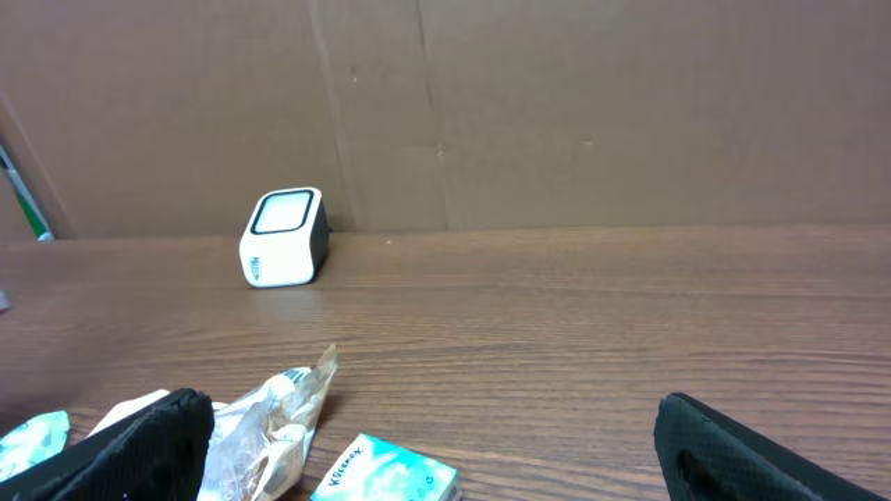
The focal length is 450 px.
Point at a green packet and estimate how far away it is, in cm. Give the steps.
Position in the image: (379, 472)
Edge pixels: (332, 467), (453, 467)
Size in the image = 453 − 332 = 121 px
Actual size ≈ 7.5 cm
Distance from the camera = focal length × actual size / size in the image = 450 × 7.5 / 121 = 27.9 cm
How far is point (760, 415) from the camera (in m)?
0.30
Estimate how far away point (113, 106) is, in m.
0.72
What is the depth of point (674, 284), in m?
0.46
